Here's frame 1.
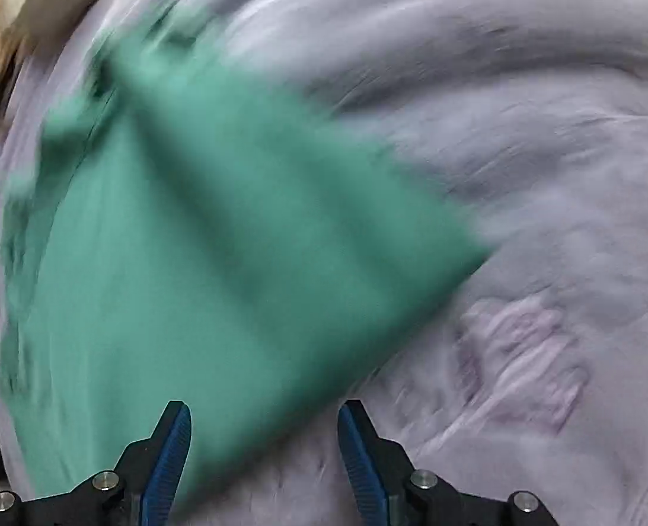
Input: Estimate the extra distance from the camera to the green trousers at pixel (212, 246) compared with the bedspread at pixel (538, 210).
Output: 4.2 cm
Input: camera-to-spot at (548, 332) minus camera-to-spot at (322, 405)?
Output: -3.5 cm
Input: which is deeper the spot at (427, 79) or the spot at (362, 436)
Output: The spot at (427, 79)
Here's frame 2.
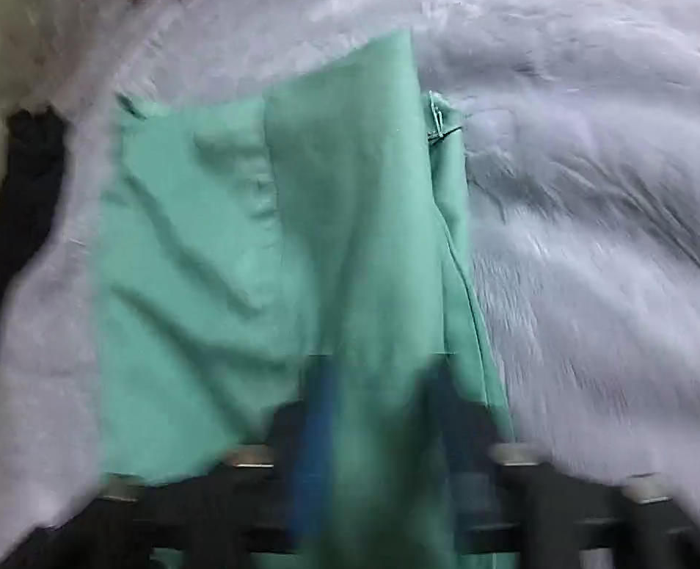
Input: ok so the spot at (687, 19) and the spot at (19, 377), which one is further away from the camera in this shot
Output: The spot at (19, 377)
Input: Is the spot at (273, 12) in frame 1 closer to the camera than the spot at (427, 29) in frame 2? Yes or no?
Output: Yes
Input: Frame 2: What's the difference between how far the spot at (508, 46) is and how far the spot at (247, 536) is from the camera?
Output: 12.4 cm
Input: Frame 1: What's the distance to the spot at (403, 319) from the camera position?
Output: 10.9 cm
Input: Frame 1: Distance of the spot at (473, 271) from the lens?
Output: 10.4 cm
